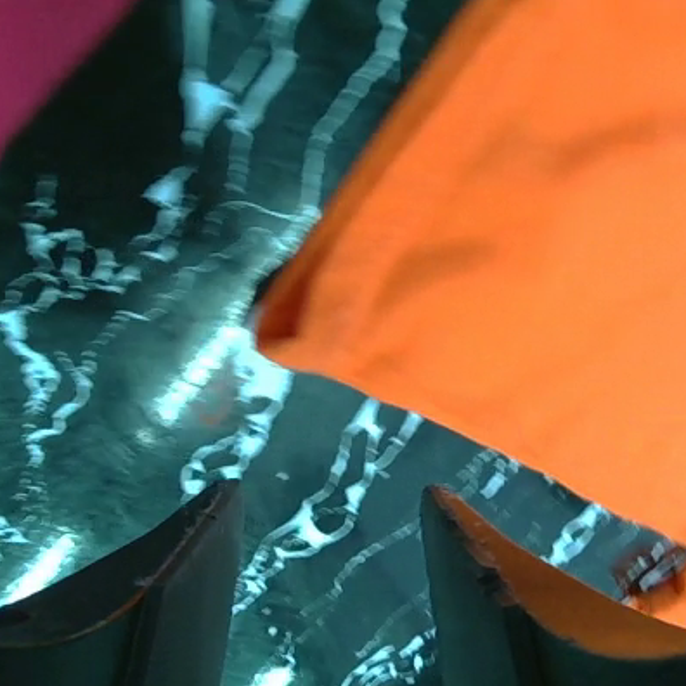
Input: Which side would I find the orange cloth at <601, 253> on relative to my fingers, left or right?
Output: right
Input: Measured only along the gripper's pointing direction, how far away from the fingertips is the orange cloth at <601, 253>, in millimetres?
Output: 95 millimetres
